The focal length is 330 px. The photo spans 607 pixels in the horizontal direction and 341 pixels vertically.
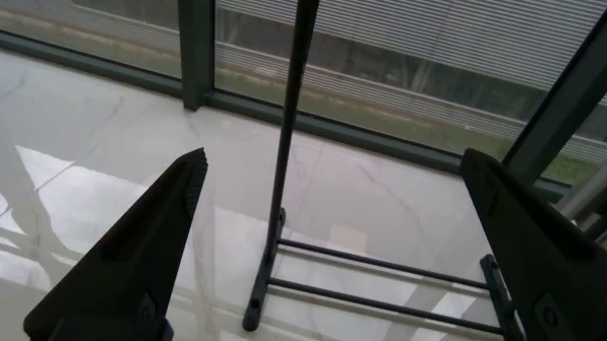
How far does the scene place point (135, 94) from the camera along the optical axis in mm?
1498

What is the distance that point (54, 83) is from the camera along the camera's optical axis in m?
1.443

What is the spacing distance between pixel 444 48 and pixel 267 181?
2.838 feet

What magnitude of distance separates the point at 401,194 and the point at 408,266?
0.360 m

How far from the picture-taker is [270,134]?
4.818 feet

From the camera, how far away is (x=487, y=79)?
1.326 metres

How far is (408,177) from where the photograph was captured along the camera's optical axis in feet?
4.619

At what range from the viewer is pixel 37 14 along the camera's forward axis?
1.545m

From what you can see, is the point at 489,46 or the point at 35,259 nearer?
the point at 35,259

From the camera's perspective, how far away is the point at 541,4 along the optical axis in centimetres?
115.2

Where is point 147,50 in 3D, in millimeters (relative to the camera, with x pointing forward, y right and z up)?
(1534, -726, 563)

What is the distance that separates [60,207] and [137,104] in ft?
2.080

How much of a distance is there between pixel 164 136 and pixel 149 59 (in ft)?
1.641

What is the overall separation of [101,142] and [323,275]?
929 millimetres

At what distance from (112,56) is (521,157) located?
6.324 feet

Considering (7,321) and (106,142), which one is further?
(106,142)

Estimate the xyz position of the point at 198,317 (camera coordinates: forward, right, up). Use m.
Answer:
(0.809, -0.255, -0.357)

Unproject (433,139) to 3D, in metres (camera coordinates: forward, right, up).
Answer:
(1.520, 0.597, 0.143)

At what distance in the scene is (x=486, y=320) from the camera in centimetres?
95.4

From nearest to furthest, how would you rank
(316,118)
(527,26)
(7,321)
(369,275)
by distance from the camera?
(7,321), (369,275), (527,26), (316,118)

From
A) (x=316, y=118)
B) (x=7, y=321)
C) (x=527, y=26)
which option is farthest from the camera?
(x=316, y=118)

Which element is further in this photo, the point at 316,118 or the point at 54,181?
the point at 316,118

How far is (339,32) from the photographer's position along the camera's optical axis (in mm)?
1339
